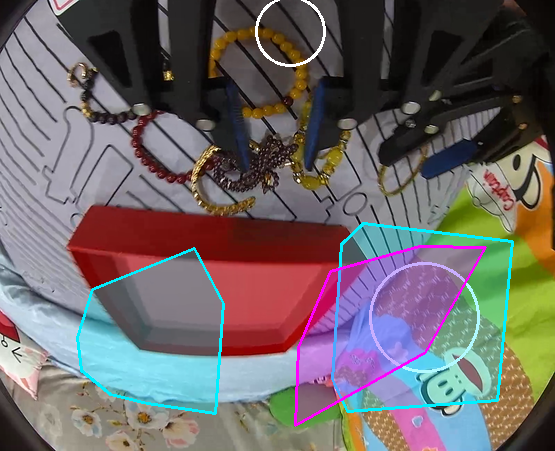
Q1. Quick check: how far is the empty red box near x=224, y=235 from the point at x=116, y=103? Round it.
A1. Approximately 12 cm.

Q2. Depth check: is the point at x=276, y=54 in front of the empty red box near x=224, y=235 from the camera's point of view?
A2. Yep.

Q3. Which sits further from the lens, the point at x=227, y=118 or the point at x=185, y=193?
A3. The point at x=185, y=193, I'd say.

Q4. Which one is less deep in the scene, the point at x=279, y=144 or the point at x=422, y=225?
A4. The point at x=279, y=144 is closer.

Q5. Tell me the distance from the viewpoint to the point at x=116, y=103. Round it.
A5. Roughly 10 cm.

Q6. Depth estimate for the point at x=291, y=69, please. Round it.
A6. That's 11 cm.

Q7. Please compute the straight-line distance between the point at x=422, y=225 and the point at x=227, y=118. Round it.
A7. About 28 cm, straight-line.

